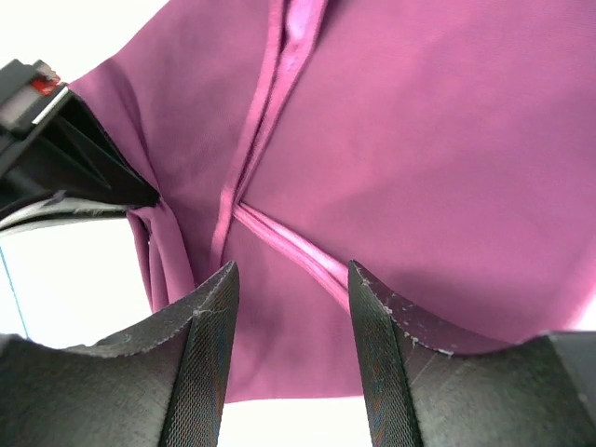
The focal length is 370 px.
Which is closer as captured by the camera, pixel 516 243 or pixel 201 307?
pixel 201 307

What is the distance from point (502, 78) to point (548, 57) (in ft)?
0.054

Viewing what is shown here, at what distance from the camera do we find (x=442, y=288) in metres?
0.170

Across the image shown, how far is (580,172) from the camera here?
0.140 metres

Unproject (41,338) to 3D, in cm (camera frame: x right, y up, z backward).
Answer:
(-25.0, -11.2, -35.4)

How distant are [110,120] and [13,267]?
218 mm

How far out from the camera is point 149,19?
0.231 metres

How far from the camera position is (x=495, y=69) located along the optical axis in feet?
0.485

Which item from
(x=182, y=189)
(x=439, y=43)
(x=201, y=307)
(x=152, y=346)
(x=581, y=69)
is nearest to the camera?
(x=152, y=346)

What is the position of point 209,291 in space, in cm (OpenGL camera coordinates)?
(-2.8, -2.1, -11.7)

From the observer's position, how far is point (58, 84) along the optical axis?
18.7 cm

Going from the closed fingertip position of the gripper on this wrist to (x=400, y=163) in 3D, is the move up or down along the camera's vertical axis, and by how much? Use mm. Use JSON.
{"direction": "up", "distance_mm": 49}

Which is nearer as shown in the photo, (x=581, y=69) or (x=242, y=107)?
(x=581, y=69)

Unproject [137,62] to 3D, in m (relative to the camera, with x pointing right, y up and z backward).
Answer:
(-0.106, 0.108, -0.241)

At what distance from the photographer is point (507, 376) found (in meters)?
0.043

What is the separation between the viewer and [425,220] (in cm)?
16.9

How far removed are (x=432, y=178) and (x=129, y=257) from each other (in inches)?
8.75

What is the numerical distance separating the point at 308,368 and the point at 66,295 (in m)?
0.241

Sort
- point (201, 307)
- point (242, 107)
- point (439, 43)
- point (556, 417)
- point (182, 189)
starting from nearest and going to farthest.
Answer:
point (556, 417)
point (201, 307)
point (439, 43)
point (242, 107)
point (182, 189)

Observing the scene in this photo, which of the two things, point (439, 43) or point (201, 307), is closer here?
point (201, 307)

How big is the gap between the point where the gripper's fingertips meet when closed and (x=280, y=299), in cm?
7.0

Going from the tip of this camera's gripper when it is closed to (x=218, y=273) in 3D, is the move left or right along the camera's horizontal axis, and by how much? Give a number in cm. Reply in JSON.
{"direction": "left", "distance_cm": 2.8}

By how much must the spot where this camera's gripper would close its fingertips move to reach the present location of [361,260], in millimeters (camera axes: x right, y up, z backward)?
(36, 2, -38)

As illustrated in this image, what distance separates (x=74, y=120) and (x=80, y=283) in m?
0.167

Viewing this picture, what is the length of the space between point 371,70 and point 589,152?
0.312ft

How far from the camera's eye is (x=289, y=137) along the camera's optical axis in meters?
0.196

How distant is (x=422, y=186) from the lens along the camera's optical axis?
0.551 ft
